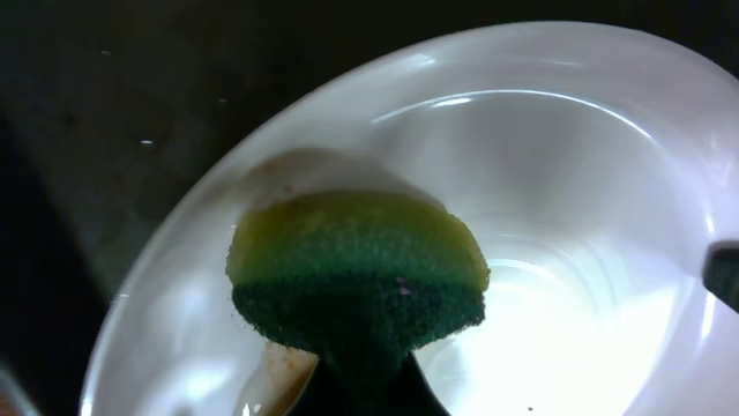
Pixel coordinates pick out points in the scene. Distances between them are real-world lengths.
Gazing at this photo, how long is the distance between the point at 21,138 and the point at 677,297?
7.09 inches

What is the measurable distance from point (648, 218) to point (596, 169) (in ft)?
0.088

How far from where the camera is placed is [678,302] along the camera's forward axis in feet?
0.400

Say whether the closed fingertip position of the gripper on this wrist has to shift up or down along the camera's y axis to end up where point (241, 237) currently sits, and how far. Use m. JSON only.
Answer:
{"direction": "up", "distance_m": 0.027}

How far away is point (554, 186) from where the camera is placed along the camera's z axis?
0.097 meters

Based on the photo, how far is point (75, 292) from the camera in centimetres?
8.3

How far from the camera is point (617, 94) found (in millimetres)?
91

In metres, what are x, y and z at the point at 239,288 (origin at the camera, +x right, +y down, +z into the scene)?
(-0.029, 0.018, 0.084)

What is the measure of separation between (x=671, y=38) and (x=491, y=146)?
56 mm

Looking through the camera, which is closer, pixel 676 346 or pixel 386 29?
pixel 386 29

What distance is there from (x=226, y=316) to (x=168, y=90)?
0.052 meters

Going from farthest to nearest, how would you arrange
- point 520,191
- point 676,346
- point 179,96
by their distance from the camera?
1. point 676,346
2. point 520,191
3. point 179,96

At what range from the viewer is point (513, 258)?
10.3cm

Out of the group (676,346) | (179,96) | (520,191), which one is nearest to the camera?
(179,96)

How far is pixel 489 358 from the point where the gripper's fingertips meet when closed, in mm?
43

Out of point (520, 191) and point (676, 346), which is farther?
point (676, 346)

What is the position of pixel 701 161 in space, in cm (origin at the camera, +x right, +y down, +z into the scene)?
(9.3, -1.3, 10.4)

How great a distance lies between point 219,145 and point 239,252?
0.024 m

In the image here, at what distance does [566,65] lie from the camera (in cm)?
8.5

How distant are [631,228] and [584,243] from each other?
0.60 inches

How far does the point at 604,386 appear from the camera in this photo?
5.00 inches

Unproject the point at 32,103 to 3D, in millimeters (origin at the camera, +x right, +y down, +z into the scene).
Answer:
(-64, -20, 70)

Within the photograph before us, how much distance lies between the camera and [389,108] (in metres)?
0.081

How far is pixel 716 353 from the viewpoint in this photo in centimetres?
13.2

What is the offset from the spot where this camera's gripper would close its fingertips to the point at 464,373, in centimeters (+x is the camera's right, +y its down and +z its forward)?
(3.0, 1.6, 1.8)

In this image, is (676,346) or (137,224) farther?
(676,346)

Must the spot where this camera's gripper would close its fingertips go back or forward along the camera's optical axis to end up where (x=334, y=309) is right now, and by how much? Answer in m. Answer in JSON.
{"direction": "back", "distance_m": 0.019}
